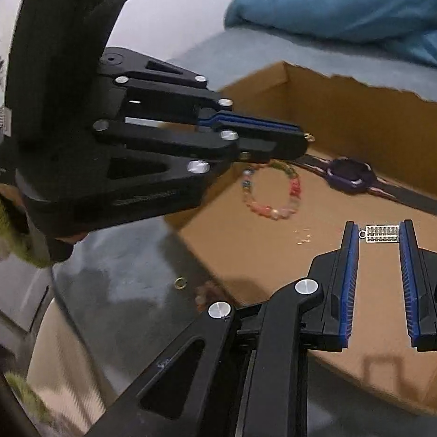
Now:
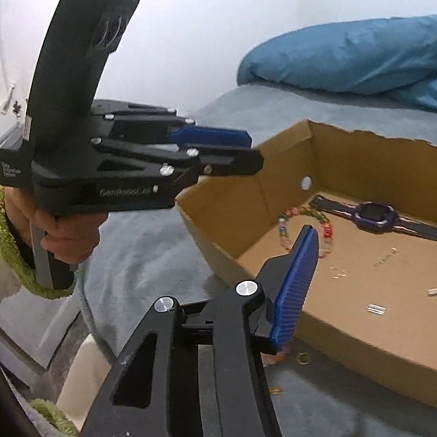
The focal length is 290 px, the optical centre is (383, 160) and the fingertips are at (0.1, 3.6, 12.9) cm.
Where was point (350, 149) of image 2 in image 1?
[328, 97]
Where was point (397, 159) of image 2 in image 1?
[379, 111]
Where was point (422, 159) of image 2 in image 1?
[407, 113]
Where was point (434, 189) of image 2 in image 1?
[419, 149]
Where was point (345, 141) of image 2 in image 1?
[322, 87]
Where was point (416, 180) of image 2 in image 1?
[399, 137]
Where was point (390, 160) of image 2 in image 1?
[371, 111]
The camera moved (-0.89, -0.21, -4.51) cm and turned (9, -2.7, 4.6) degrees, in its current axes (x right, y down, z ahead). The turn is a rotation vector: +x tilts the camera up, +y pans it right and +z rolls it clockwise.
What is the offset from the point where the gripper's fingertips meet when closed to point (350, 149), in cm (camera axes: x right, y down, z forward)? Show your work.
In image 1: (328, 97)
Lens distortion: too large to triangulate
Estimated depth ≈ 36.5 cm
Right of the camera = (x - centre x) × depth / focal length = (350 - 383) × 36.5 / 290 = -4.2 cm
Down from the camera = (y - centre y) × depth / focal length = (149 - 160) × 36.5 / 290 = -1.4 cm
Offset = (right, down, depth) - fingertips = (-4.2, -1.4, 36.5) - (0.1, 3.6, 12.9) = (-4.3, -5.0, 23.6) cm
Between the fingers? no
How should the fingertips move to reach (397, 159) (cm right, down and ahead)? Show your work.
In image 1: (379, 111)
Lens distortion: small
With the camera's turn undone = (379, 111) rotated by (-9, 2.7, -4.6) degrees = (391, 157)
Shift in x = 391 - 397 = -6 px, too small to triangulate
Estimated depth ≈ 33.7 cm
Right of the camera = (x - centre x) × depth / focal length = (397 - 383) × 33.7 / 290 = 1.6 cm
Down from the camera = (y - centre y) × depth / focal length = (159 - 160) × 33.7 / 290 = -0.1 cm
Offset = (right, down, depth) - fingertips = (1.6, -0.1, 33.7) - (0.1, 3.6, 12.9) = (1.5, -3.7, 20.8) cm
Between the fingers? no
